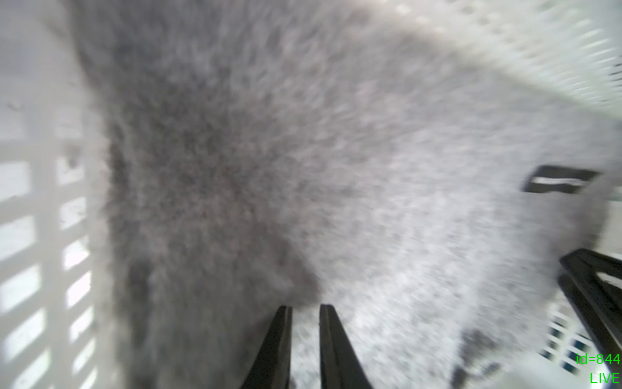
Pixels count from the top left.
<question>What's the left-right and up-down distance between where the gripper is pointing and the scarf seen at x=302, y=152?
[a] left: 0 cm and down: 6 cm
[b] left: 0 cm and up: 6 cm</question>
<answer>[b] left: 0 cm and up: 6 cm</answer>
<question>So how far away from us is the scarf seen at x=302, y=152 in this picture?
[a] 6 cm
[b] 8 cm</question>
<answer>[b] 8 cm</answer>
